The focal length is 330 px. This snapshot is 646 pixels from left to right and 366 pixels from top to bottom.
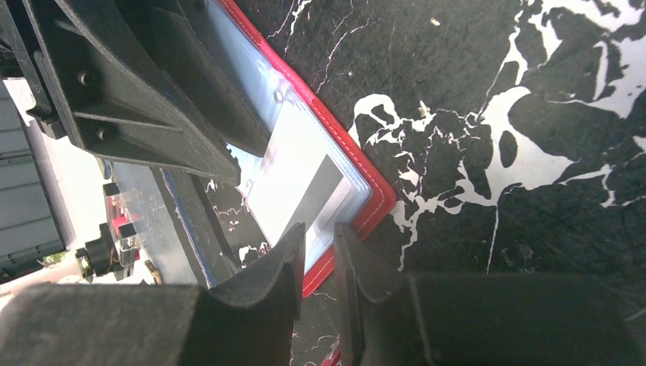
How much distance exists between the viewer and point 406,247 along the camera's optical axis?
0.428 ft

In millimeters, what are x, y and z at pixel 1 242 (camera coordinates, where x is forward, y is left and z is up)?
(1777, 1747, -302)

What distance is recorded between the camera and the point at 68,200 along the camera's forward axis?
199.8cm

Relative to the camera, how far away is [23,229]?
1848 mm

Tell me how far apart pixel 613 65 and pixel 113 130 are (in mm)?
197

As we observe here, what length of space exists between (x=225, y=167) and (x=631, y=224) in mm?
146

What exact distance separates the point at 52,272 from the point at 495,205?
1.156 metres

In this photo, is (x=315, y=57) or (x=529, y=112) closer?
(x=529, y=112)

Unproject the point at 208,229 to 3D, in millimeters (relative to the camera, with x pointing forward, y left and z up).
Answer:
(328, 115, -42)

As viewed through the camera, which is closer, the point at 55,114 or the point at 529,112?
the point at 529,112

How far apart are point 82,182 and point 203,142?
7.952ft

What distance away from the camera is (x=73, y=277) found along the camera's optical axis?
3.109 feet

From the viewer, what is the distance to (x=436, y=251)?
4.72 inches

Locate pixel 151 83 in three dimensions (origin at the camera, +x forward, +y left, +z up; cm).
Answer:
(14.0, 7.4, 4.4)

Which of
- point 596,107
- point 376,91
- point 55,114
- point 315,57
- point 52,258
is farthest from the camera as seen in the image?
point 52,258

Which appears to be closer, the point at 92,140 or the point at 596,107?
the point at 596,107

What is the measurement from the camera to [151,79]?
14.1cm

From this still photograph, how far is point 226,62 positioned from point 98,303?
17.6cm

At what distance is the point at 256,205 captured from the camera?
20.4 cm

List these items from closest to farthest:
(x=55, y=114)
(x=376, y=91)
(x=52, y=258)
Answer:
(x=376, y=91)
(x=55, y=114)
(x=52, y=258)

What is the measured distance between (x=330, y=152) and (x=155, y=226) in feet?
1.589

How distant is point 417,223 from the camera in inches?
4.86

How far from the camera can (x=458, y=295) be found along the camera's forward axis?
0.034 m
